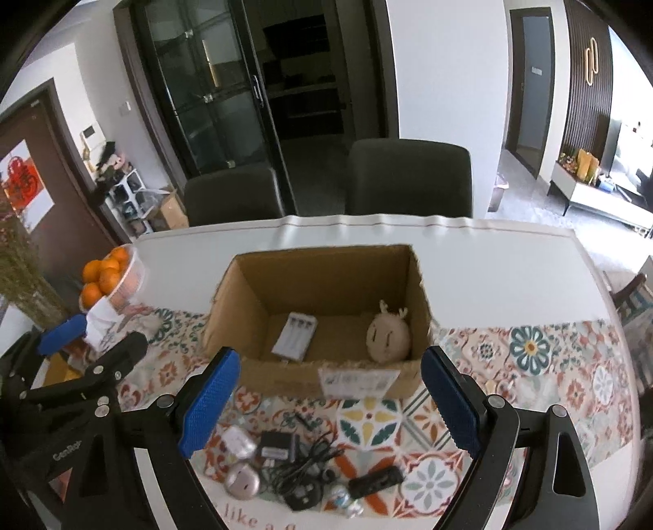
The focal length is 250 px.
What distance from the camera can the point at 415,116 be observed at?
102.1cm

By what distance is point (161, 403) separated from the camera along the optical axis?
0.067 metres

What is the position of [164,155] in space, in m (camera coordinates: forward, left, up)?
(1.325, 1.167, 0.883)

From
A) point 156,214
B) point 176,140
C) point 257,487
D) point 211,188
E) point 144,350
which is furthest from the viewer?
point 156,214

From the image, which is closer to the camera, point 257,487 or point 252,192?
point 257,487

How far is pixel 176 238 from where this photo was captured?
0.677 m

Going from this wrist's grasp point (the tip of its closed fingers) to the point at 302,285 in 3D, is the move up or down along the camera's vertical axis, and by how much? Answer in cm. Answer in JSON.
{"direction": "up", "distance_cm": 2.9}

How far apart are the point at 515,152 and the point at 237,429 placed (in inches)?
152.55

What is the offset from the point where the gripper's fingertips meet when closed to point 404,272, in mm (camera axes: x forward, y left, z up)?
(186, -95, 48)

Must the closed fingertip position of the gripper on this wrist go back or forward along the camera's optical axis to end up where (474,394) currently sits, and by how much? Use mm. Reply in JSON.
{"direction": "back", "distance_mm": 56}

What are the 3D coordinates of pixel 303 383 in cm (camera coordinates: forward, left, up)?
(25.5, 2.9, -11.0)

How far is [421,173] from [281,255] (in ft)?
1.765

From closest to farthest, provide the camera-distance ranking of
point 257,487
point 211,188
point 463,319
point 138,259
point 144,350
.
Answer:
point 144,350, point 257,487, point 463,319, point 138,259, point 211,188

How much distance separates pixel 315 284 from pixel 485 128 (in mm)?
1327

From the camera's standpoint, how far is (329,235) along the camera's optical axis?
0.561m

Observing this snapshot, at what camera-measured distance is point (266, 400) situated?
34.0cm

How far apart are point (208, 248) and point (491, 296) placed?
0.662 metres

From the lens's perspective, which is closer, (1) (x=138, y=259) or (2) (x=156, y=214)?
(1) (x=138, y=259)

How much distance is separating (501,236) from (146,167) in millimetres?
2156

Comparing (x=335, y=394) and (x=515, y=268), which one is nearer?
(x=335, y=394)

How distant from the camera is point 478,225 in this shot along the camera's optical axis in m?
0.513

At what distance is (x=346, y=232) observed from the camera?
1.826 ft

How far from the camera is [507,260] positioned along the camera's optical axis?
1.425ft

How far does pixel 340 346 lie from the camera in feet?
1.222

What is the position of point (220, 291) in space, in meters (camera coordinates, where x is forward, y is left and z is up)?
(0.290, 0.135, -0.013)

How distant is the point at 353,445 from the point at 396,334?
162mm

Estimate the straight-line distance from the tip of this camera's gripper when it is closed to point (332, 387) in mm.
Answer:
149
